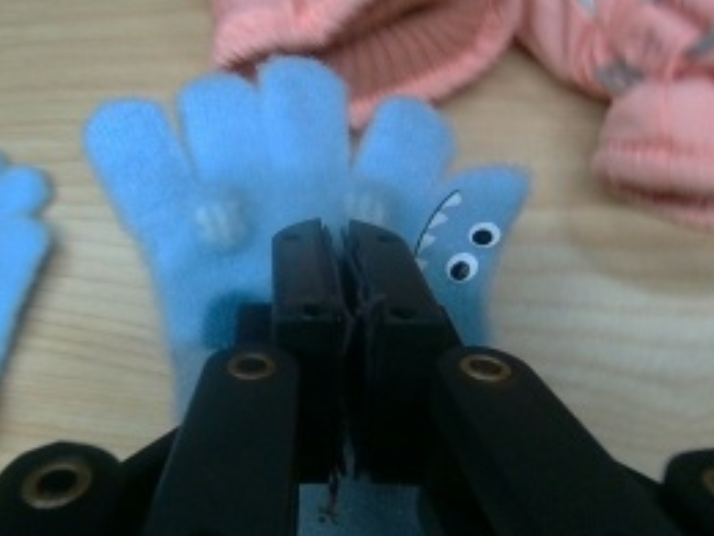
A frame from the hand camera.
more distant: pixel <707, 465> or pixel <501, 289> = pixel <501, 289>
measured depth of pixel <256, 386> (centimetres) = 6.8
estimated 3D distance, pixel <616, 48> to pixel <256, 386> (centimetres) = 15.7
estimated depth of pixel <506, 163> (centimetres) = 19.5
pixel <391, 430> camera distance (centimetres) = 8.0
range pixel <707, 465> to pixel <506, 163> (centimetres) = 14.4
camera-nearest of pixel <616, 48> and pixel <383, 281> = pixel <383, 281>
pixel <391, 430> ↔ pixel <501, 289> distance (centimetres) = 10.6
